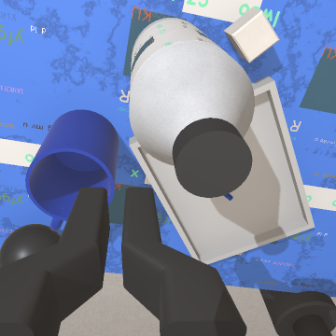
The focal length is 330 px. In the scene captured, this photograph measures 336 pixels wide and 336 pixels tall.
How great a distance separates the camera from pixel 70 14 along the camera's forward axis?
10.54 inches

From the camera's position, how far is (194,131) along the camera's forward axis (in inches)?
4.96

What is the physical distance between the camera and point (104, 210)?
10.5cm

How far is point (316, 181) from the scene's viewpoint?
0.38 metres

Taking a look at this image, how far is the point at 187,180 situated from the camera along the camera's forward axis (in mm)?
132

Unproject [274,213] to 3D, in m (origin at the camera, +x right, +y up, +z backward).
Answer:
(0.123, -0.052, -0.389)

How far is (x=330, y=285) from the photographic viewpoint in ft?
1.53

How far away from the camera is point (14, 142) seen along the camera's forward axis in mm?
320

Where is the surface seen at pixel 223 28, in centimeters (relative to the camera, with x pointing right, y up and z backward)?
(4.7, 11.9, -28.5)

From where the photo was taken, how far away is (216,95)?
0.15 m

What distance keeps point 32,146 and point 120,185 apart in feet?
0.33

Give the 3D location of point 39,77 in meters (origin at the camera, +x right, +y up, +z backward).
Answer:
(-0.116, 0.081, -0.291)

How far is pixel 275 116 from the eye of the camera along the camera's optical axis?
319 millimetres
